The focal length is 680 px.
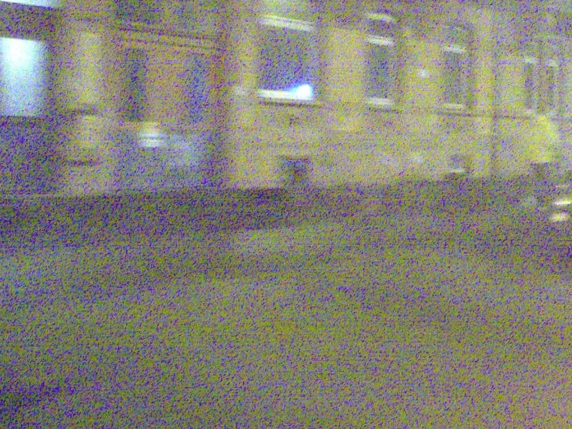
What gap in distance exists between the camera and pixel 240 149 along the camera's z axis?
1326cm

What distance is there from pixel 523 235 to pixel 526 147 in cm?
277

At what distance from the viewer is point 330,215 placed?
10.4m

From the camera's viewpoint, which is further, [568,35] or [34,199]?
[568,35]

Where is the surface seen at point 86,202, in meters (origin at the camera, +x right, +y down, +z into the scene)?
(-2.97, -0.18, 10.49)

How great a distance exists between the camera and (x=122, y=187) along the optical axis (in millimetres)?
12392

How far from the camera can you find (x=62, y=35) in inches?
442

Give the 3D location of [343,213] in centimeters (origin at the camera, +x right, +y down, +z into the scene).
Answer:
(92, -3, 1089)

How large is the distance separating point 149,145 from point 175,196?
152 centimetres

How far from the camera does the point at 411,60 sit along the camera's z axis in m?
16.1

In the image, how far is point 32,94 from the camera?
1126 centimetres

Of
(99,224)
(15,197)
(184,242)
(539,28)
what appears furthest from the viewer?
(539,28)

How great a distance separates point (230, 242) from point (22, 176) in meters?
4.91

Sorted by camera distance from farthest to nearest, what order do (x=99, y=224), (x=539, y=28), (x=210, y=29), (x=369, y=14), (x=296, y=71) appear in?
1. (x=296, y=71)
2. (x=539, y=28)
3. (x=369, y=14)
4. (x=210, y=29)
5. (x=99, y=224)

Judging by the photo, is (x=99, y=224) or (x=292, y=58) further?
(x=292, y=58)

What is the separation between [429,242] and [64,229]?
4.46 metres

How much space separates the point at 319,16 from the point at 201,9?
2.55 metres

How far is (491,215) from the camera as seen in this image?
1102 centimetres

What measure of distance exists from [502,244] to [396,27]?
28.4ft

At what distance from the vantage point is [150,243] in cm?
799

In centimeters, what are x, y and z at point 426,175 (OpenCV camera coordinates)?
(344, -91, 1649)

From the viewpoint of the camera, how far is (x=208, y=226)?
9.05 meters

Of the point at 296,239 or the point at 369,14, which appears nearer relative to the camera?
the point at 296,239
